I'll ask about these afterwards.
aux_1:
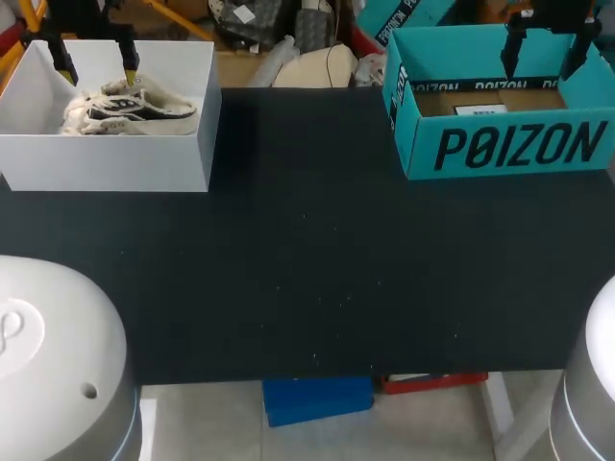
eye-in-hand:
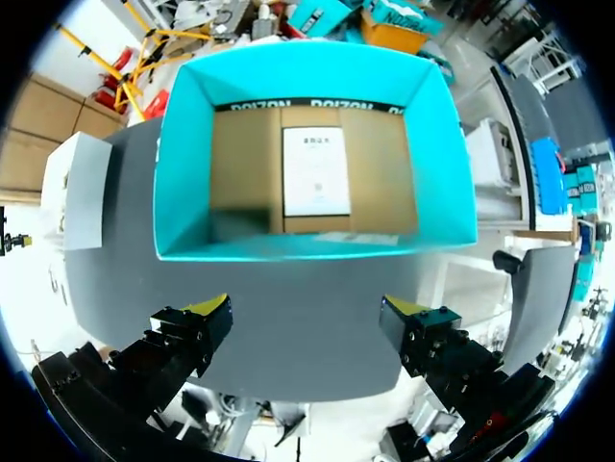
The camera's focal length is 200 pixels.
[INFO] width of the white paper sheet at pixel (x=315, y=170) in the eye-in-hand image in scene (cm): 11
